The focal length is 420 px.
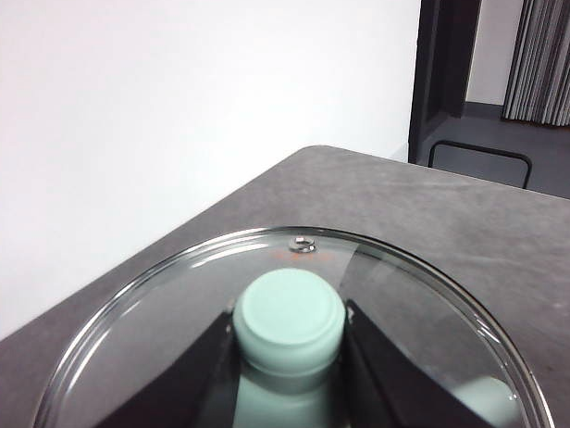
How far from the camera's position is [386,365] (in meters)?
0.083

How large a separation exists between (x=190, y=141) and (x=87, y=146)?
0.167m

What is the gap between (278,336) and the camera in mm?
102

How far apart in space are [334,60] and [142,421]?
3.074ft

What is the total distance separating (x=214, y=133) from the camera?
69.1 centimetres

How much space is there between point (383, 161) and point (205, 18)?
429 millimetres

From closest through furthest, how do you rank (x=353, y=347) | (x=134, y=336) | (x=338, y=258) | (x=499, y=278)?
(x=353, y=347) < (x=134, y=336) < (x=338, y=258) < (x=499, y=278)

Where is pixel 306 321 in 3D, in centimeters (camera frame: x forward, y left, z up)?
(10.5, -0.5, -2.7)

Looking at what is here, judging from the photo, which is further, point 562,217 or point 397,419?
point 562,217

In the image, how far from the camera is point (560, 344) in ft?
1.482

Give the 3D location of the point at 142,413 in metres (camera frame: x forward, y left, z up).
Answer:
(0.071, 0.024, -0.034)

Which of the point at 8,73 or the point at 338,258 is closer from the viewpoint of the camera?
the point at 338,258

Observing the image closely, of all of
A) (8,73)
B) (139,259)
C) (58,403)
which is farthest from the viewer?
(139,259)

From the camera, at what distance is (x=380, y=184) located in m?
0.769

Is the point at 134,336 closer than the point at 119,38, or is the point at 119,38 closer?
the point at 134,336

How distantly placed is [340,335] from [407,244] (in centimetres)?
54.4

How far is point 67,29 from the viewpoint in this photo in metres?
0.459

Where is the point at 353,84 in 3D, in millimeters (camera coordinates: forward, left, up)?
(1028, -168, 316)

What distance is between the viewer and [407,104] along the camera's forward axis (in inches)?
53.17

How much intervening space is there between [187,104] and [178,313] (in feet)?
1.673

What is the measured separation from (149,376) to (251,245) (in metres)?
0.068

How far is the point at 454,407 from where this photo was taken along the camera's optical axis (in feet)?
0.232

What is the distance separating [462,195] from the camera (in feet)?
2.368
